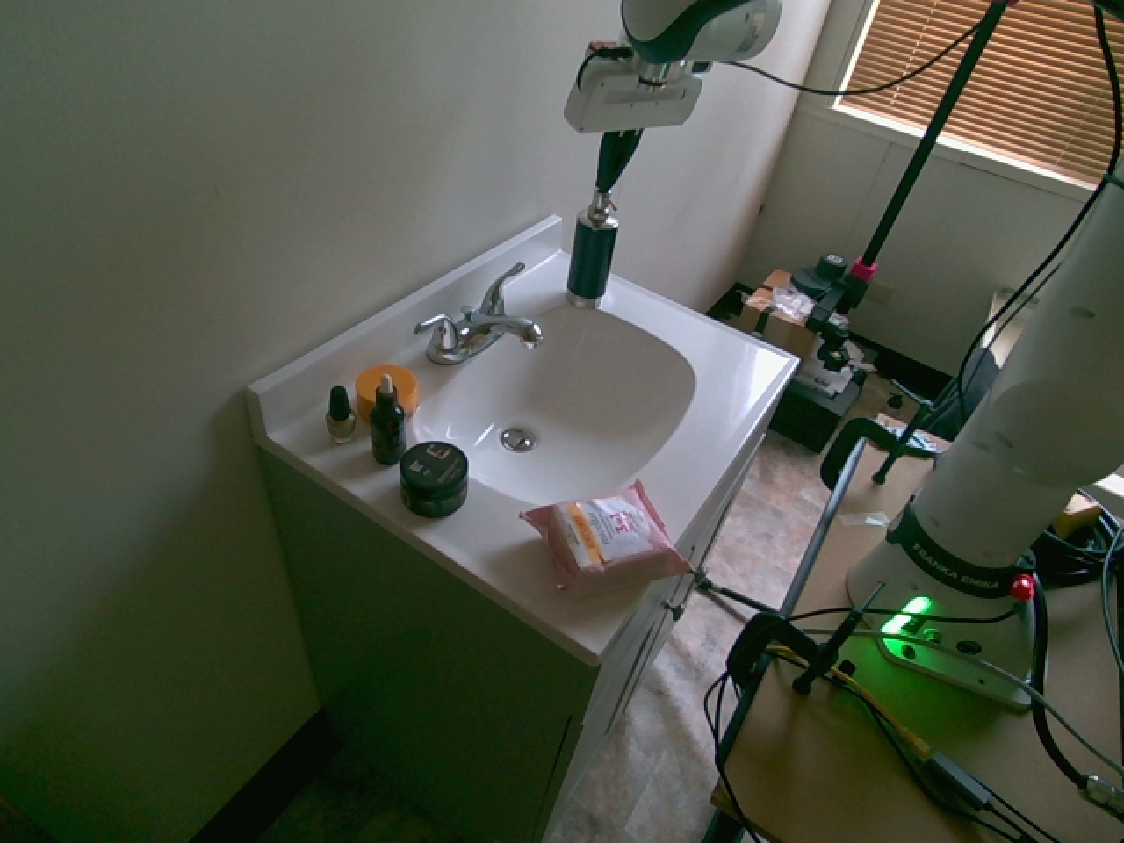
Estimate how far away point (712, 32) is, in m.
0.69
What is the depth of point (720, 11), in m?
0.64
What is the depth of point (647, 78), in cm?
84.0
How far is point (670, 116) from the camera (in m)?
0.93
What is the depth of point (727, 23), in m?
0.69
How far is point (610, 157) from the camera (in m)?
0.93
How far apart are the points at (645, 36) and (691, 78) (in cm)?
21.7
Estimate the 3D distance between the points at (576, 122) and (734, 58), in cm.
19.3
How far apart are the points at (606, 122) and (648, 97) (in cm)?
6.8
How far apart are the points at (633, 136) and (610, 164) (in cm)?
4.6
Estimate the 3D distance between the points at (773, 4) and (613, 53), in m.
0.18
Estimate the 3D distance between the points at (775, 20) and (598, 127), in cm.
23.0
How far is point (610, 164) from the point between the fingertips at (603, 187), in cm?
4.8
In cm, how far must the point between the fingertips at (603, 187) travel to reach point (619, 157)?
5.5
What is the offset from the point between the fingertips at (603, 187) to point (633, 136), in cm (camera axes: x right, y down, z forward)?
3.6, -4.8, -6.0
